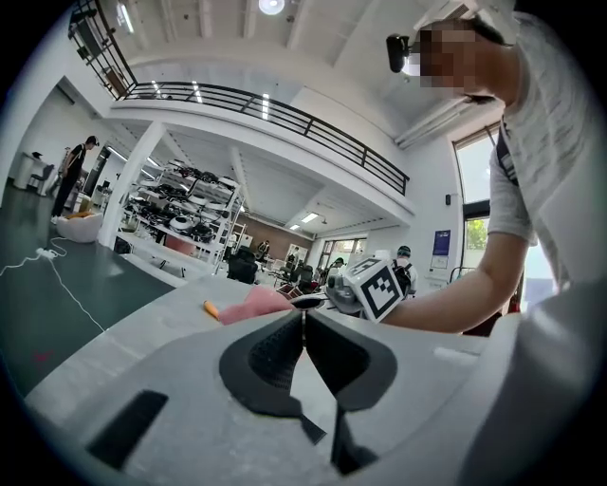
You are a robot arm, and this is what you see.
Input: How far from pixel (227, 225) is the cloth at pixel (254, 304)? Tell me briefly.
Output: The cloth at pixel (254, 304) and pixel (227, 225) sit about 2332 millimeters from each other.
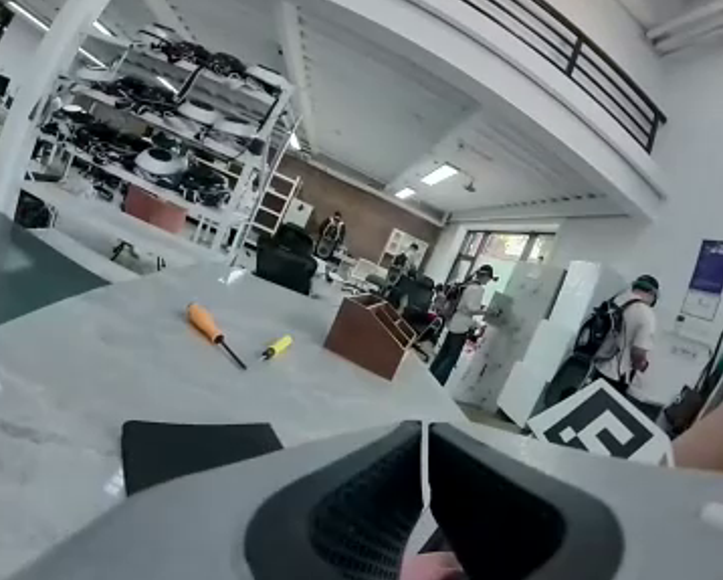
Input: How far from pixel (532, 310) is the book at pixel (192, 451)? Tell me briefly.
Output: The book at pixel (192, 451) and pixel (532, 310) sit about 3372 millimeters from each other.
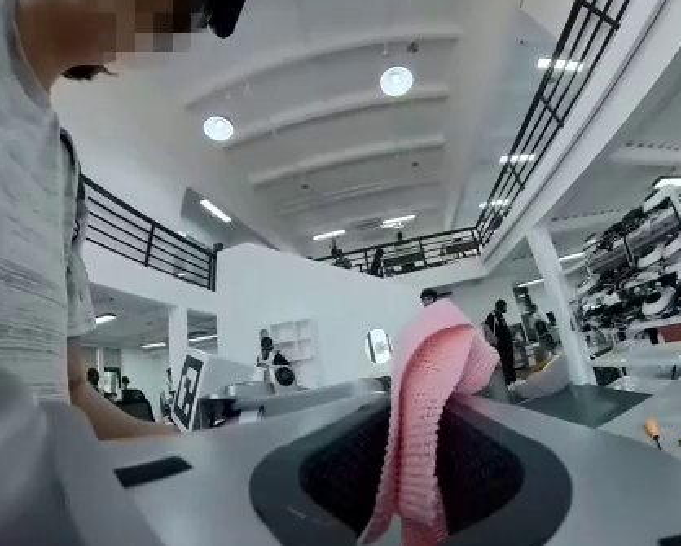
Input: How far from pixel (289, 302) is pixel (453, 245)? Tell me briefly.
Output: Pixel (453, 245) and pixel (289, 302) sit about 4132 millimeters from each other.
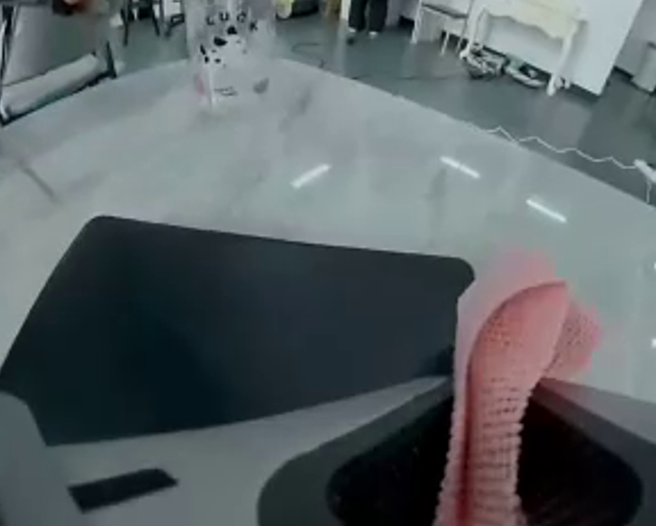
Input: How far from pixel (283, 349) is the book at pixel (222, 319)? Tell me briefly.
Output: The book at pixel (222, 319) and pixel (283, 349) sit about 32 millimeters from each other.
